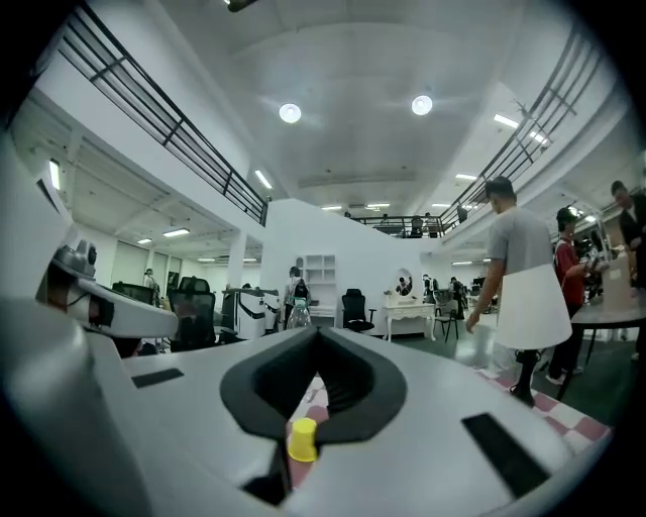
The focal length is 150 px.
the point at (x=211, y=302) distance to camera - 1.5 m
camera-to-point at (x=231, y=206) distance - 2.8 m
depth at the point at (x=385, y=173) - 5.7 m
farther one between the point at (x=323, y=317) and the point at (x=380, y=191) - the point at (x=380, y=191)
